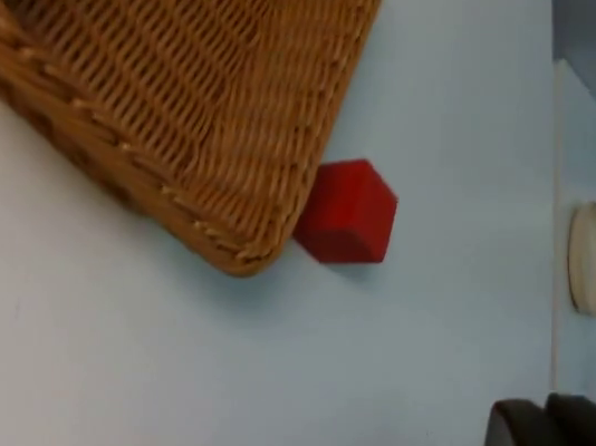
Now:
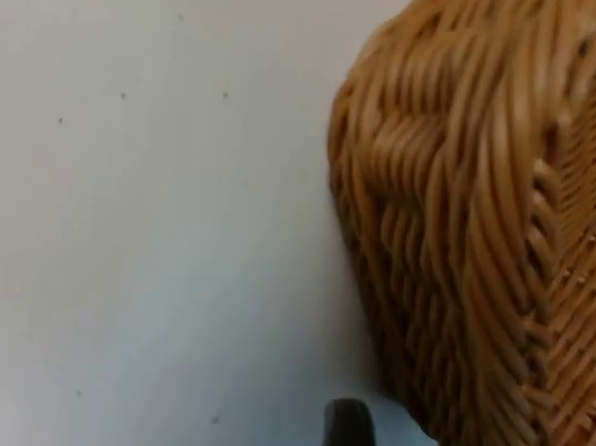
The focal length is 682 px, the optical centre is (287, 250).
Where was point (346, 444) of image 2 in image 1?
on the gripper
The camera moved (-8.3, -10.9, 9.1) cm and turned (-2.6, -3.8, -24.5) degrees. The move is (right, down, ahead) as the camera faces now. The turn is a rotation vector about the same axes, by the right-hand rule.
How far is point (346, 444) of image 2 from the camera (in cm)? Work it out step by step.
In image 1: it moves with the camera, so can't triangulate
Estimated depth ≈ 9.2 cm
